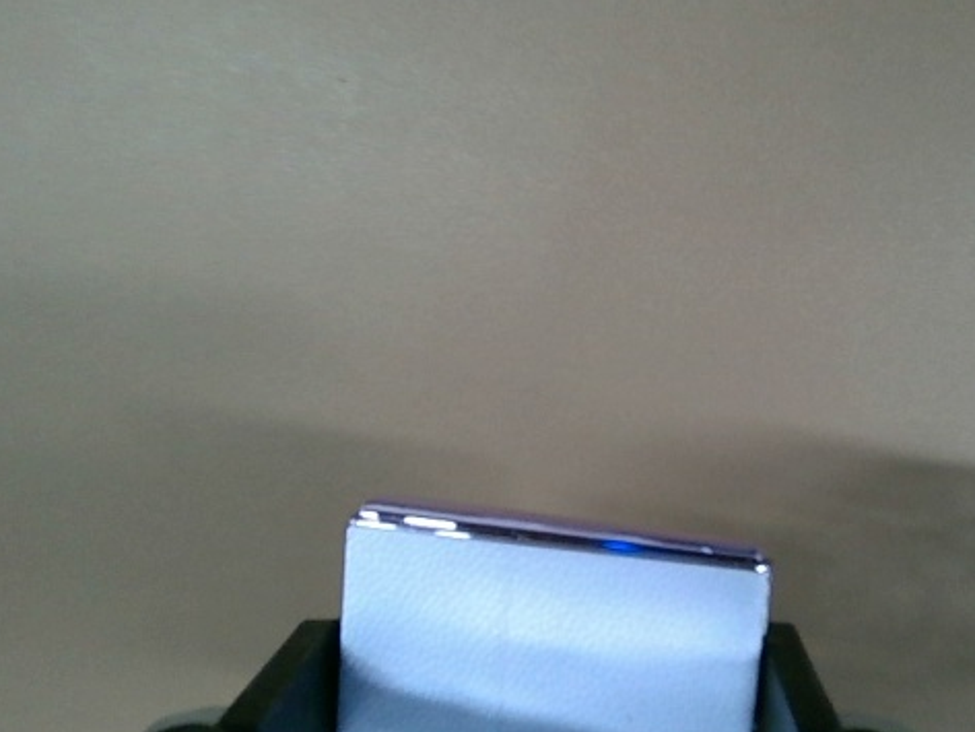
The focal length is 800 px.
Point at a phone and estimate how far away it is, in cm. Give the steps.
Position in the image: (549, 677)
Edge pixels: (340, 676), (752, 698)
Span in the image = √((752 − 340)² + (698 − 676)²) = 413 px
Real span ≈ 7.3 cm
Depth = focal length × real span ÷ span in the image = 800 × 7.3 ÷ 413 = 14.1 cm
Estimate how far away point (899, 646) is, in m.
0.273
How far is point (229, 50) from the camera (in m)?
0.257
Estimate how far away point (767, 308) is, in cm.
26.2
